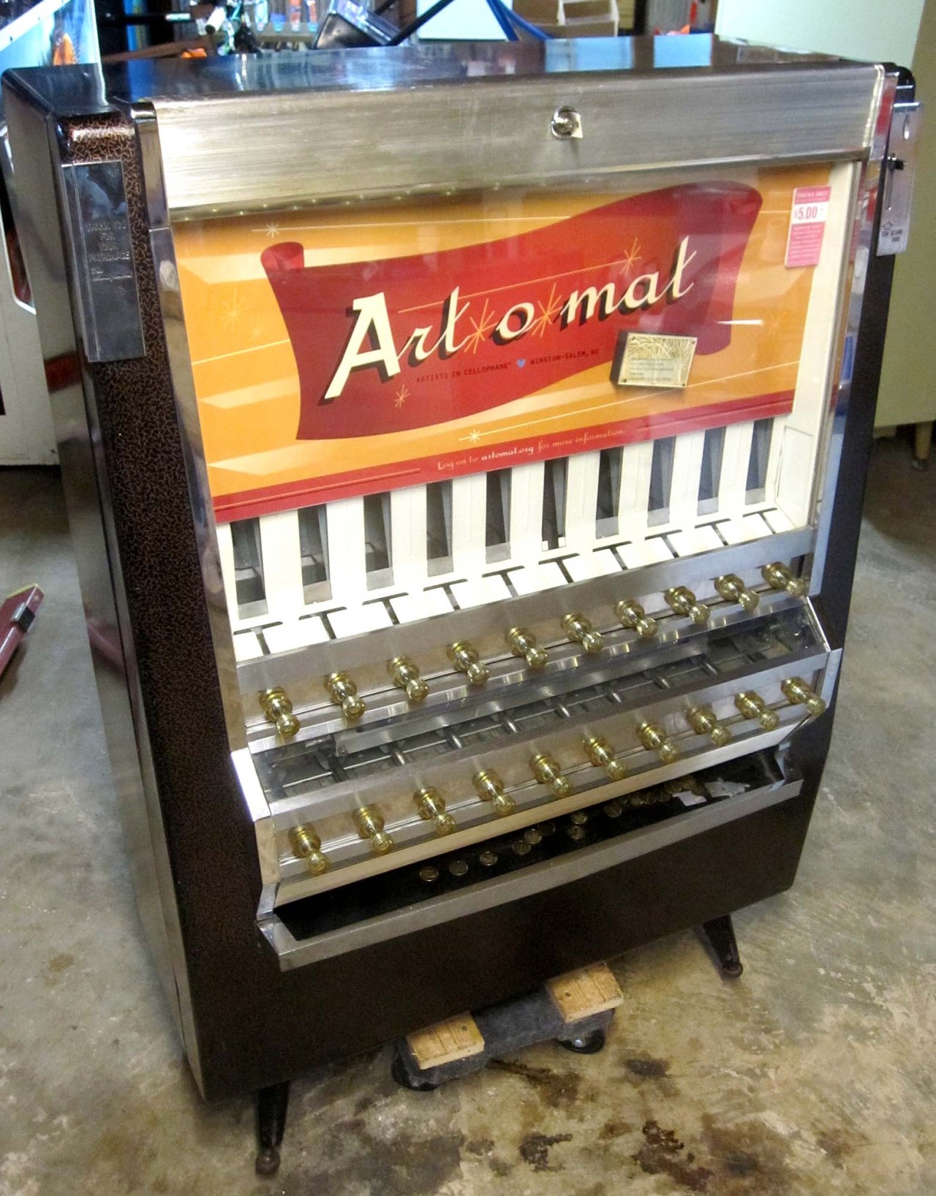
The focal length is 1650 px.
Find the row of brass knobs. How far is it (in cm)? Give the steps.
Position in the image: (528, 647)
Endpoints: (270, 714), (801, 580)
Size in pixels = √((801 - 270)² + (714 - 580)²) = 548 px
Actual size ≈ 63.4 cm
Depth = focal length · actual size / size in pixels = 1650 · 63.4 / 548 = 190.9 cm
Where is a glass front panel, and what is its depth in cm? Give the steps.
Position in the image: (505, 389)
Endpoints: (208, 456), (836, 317)
Size in pixels = √((836 - 208)² + (456 - 317)²) = 643 px
Actual size ≈ 70.6 cm
Depth = focal length · actual size / size in pixels = 1650 · 70.6 / 643 = 181.2 cm
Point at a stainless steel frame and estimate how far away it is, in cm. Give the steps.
Position in the image: (507, 126)
Endpoints: (165, 144), (877, 101)
Size in pixels = √((877 - 165)² + (144 - 101)²) = 713 px
Actual size ≈ 71.0 cm
Depth = focal length · actual size / size in pixels = 1650 · 71.0 / 713 = 164.3 cm
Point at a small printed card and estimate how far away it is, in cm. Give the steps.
Position in the image: (652, 360)
Endpoints: (612, 365), (695, 355)
Size in pixels = √((695 - 612)² + (365 - 355)²) = 84 px
Actual size ≈ 9.4 cm
Depth = focal length · actual size / size in pixels = 1650 · 9.4 / 84 = 184.6 cm
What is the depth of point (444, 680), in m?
1.91
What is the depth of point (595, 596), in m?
1.94
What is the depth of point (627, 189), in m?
1.75
